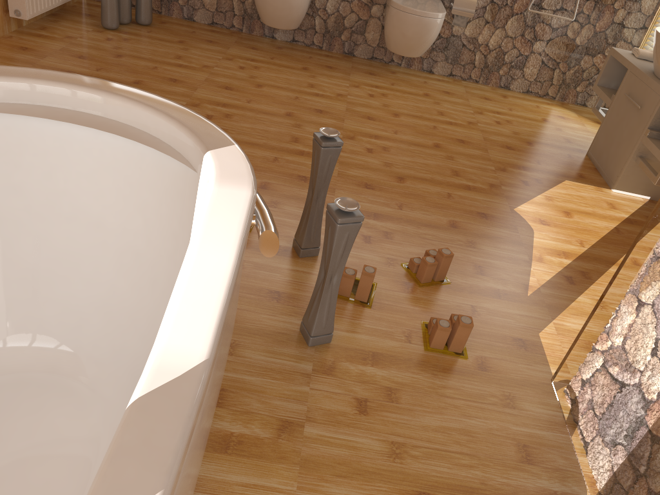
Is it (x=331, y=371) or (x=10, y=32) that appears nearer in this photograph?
(x=331, y=371)

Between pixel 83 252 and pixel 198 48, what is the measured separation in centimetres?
268

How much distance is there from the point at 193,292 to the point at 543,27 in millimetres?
3937

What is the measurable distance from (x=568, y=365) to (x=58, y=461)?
138 cm

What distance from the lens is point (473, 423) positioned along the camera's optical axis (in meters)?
1.59

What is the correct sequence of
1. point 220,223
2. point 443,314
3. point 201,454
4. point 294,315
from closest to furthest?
point 201,454 < point 220,223 < point 294,315 < point 443,314

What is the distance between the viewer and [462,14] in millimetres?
3869

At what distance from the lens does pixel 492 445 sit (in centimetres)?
154

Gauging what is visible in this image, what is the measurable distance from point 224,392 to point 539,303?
1230mm

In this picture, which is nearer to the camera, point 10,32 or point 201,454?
point 201,454

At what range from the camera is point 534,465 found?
4.96ft

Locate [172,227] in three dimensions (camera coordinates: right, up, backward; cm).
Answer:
(-35, 5, -127)

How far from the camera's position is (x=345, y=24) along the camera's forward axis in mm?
4103

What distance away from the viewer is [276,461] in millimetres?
1374

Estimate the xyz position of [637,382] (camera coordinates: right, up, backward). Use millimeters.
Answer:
(734, -322, -1363)

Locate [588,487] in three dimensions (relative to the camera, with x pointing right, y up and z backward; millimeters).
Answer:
(668, -621, -1479)

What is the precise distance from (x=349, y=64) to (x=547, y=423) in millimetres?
3080

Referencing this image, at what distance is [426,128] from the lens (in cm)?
335

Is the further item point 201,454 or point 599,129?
point 599,129

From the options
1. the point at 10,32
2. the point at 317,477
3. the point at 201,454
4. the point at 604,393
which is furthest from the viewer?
the point at 10,32

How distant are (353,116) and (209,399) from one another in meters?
2.63

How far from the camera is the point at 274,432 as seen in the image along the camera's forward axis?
144cm

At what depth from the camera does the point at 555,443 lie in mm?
1585
